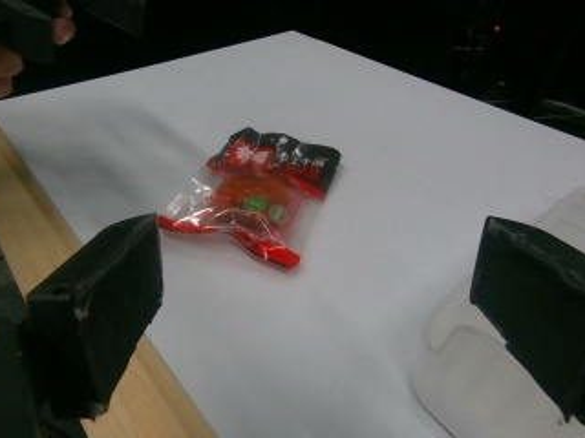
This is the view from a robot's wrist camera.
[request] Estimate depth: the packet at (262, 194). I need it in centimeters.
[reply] Somewhere near 32.0 centimeters.
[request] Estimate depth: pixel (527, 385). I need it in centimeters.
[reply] Somewhere near 14.8 centimeters.
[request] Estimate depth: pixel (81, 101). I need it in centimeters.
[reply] Somewhere near 47.7 centimeters.
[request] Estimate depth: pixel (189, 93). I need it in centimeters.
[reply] Somewhere near 50.6 centimeters.
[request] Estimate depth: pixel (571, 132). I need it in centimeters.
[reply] Somewhere near 177.0 centimeters.
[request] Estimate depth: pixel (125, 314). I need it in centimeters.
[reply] Somewhere near 7.5 centimeters.
